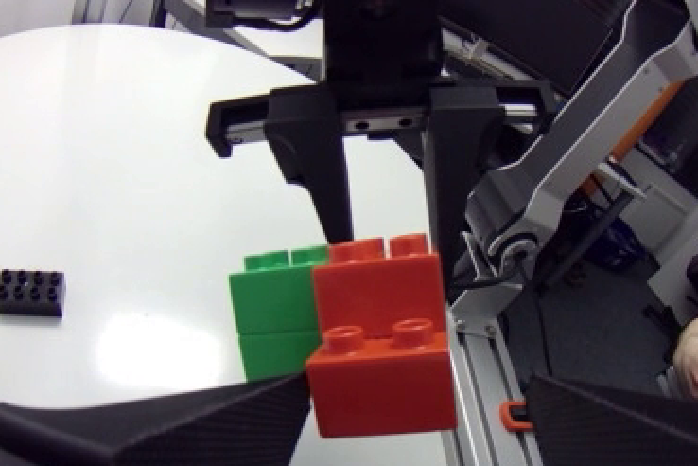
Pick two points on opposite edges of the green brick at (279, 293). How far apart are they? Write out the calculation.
Physical size ~ 2.4 cm
Opposite edges: (276, 253), (282, 332)
Apparent size = sqrt((282 - 276)**2 + (332 - 253)**2) = 79 px
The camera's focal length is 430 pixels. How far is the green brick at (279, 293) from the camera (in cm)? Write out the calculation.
Distance from the camera = focal length * physical size / apparent size = 430 * 2.4 / 79 = 13.1 cm
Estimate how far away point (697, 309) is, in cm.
253.1
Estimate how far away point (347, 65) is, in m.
0.164
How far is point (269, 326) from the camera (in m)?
0.121
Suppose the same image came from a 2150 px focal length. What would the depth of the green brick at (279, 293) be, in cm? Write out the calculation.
Distance from the camera = focal length * physical size / apparent size = 2150 * 2.4 / 79 = 65.3 cm
